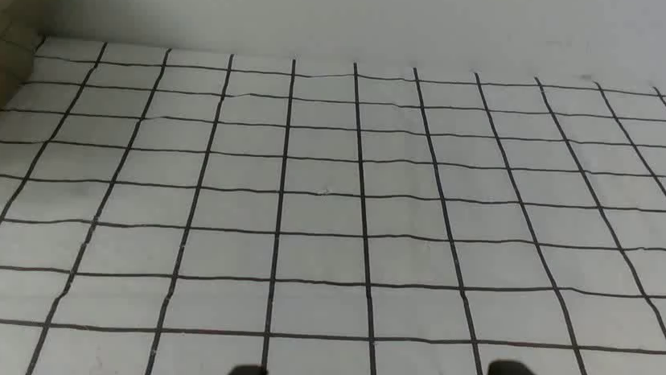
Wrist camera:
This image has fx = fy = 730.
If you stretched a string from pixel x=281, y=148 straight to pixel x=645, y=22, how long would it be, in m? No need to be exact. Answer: Roughly 0.30 m
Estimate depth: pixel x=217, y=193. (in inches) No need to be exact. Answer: Roughly 17 in
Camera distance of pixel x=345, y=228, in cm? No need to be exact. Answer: Roughly 40 cm
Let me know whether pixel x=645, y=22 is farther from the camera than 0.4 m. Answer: Yep
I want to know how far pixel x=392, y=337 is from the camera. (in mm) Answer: Roughly 333 mm
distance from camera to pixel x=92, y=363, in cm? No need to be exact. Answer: Roughly 31 cm
